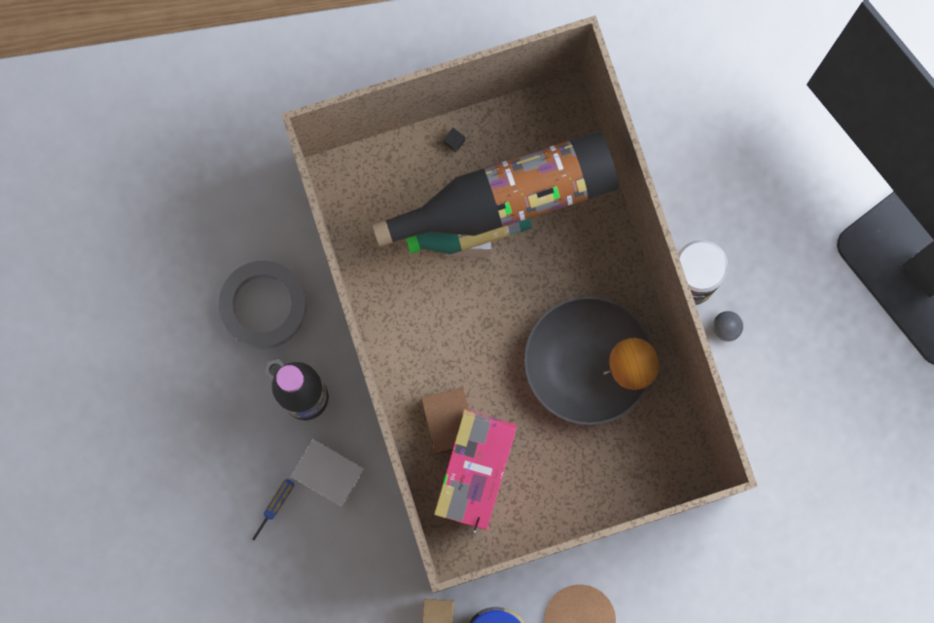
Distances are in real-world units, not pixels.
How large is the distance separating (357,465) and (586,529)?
30.4cm

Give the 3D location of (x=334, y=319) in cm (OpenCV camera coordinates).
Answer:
(-17.3, 1.1, 250.9)

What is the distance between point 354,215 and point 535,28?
13.71 inches

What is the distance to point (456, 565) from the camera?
246.1 cm

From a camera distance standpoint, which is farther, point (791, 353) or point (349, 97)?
point (791, 353)

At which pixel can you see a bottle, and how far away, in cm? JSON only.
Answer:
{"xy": [300, 390], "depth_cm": 230.0}

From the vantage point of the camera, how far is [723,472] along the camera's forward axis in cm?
243.4

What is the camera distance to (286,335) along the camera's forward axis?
8.143ft

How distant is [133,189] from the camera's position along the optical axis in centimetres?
253.4

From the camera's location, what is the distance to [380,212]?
2.526m

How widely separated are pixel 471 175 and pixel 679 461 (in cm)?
46.7

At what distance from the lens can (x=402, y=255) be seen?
2.518 meters

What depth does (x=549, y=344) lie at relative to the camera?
2.492 meters

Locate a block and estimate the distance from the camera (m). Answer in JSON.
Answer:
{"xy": [454, 139], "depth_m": 2.519}

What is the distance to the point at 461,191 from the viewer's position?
2333 millimetres

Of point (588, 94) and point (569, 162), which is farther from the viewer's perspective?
point (588, 94)

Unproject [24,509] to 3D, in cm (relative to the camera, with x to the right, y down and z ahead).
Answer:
(-56.8, 25.4, 247.4)

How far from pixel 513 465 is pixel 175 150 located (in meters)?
0.608
